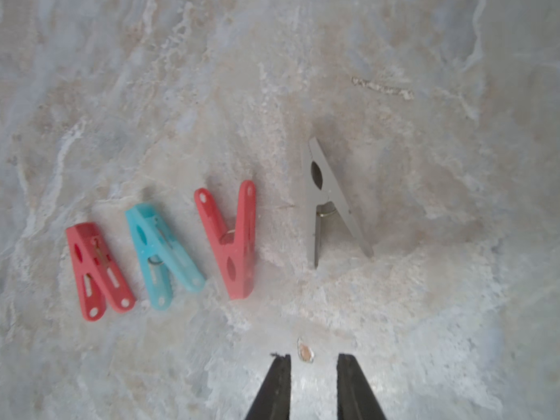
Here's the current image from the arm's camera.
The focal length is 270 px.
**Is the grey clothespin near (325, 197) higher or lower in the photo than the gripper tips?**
The grey clothespin near (325, 197) is higher in the photo.

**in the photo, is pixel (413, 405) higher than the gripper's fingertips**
No.

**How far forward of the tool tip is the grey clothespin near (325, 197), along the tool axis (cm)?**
5 cm or so.

